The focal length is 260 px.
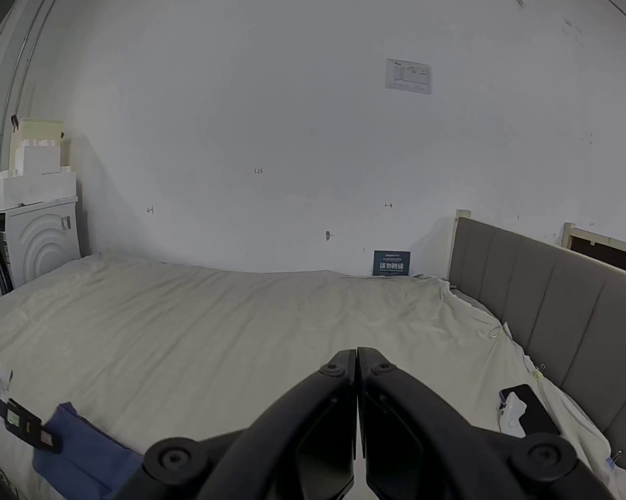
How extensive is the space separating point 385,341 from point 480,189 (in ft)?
3.021

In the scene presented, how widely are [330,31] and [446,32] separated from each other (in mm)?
588

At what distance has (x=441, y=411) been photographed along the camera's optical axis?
5.7 cm

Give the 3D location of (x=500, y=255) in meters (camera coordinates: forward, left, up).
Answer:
(0.661, -0.574, -0.023)

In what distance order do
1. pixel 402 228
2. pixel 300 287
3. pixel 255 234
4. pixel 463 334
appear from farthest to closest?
pixel 255 234 > pixel 402 228 > pixel 300 287 > pixel 463 334

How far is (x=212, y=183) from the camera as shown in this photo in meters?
1.192

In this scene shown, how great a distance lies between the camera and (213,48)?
40.24 inches

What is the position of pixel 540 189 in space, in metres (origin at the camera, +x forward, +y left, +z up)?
(1.006, -1.216, 0.327)

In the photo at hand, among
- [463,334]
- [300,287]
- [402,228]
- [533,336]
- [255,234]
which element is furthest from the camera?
[255,234]

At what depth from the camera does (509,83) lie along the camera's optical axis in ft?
2.909

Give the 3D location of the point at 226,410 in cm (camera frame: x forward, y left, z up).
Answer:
(43.0, 17.8, -30.5)

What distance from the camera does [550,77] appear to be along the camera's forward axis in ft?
2.672

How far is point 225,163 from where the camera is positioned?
3.814ft

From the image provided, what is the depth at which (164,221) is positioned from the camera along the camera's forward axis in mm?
1266

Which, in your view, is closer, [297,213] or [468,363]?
[468,363]

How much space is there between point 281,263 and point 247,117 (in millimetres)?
710

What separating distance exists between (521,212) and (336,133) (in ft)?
3.425

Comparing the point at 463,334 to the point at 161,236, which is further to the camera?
the point at 161,236

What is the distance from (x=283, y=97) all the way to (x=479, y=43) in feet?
3.480

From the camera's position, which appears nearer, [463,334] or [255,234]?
[463,334]

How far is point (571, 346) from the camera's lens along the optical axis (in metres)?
0.323

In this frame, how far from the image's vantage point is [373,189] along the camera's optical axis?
1.122 meters

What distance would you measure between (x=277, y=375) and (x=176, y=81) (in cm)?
143.0
